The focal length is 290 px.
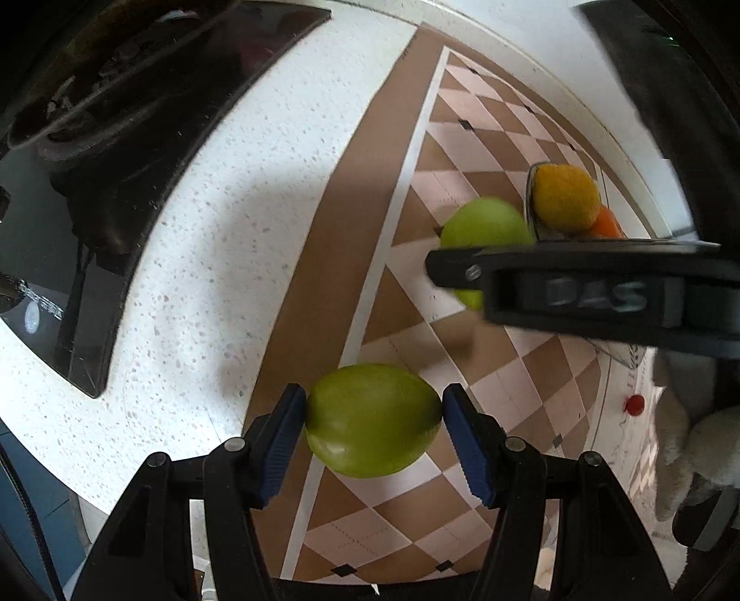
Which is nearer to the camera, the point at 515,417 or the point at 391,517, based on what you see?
the point at 391,517

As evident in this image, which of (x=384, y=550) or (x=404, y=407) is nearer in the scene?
(x=404, y=407)

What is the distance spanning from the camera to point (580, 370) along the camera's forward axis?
217mm

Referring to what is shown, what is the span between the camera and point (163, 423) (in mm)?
116

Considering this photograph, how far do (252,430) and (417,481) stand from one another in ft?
0.41

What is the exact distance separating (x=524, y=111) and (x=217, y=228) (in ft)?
1.13

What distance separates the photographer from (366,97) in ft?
0.56

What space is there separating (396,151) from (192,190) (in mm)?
135

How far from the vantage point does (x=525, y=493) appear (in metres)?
0.05

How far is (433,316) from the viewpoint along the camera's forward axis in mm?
170

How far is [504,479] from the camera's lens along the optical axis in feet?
0.20

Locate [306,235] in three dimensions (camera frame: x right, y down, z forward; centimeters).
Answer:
(-3.7, -4.4, 15.0)

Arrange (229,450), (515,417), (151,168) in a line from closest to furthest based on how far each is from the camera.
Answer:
(229,450), (151,168), (515,417)

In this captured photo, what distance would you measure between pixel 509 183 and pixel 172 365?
0.28 m

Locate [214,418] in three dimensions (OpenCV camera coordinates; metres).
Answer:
(-0.084, 0.055, 0.127)

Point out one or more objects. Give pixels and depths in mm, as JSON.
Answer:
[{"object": "white speckled counter", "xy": [241, 194], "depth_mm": 141}, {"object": "green apple", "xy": [373, 420], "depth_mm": 92}, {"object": "orange", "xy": [608, 224], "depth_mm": 167}, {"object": "lemon", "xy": [564, 197], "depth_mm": 152}]

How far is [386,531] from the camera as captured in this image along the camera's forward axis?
0.488 feet

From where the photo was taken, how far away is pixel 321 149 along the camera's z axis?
0.516ft
